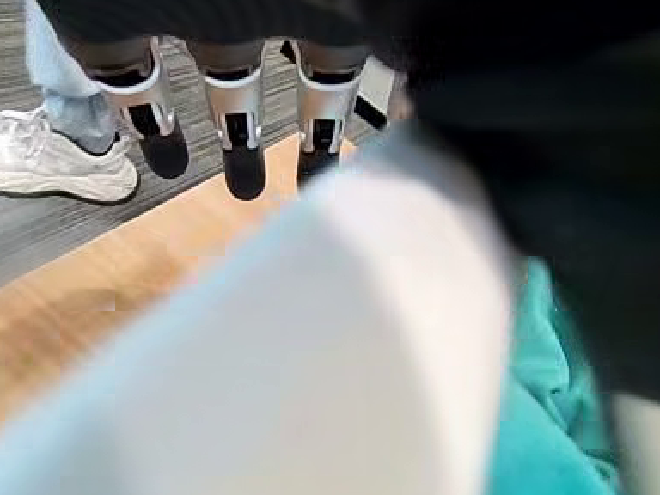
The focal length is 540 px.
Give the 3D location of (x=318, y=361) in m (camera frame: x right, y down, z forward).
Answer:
(-0.001, 0.014, 0.065)

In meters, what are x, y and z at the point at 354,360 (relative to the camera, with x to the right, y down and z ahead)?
(0.003, 0.014, 0.066)

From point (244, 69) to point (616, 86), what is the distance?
0.374 feet

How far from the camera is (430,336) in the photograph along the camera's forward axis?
70 millimetres

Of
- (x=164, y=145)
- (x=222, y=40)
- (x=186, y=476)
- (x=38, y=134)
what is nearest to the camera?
(x=186, y=476)

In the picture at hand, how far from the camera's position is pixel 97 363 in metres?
0.06

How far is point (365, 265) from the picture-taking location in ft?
0.23

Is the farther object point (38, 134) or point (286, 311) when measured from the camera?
point (38, 134)

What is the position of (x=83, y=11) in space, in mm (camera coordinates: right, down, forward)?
(-36, -34, 76)

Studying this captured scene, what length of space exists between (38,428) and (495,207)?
6.3 cm

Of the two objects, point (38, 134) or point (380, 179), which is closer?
point (380, 179)

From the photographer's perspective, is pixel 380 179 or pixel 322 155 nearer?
pixel 380 179

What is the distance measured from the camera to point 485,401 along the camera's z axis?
0.242ft

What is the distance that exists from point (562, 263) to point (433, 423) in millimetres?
26

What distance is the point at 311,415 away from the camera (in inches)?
2.49

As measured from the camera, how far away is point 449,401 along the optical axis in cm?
6.9

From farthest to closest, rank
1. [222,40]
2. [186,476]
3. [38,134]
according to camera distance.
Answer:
[38,134] → [222,40] → [186,476]

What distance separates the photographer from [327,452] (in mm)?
63

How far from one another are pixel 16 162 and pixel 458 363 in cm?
94.2

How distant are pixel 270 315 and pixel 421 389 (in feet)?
0.07

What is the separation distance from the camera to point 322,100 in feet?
0.51

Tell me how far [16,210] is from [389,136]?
897mm

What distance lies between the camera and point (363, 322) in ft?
0.22
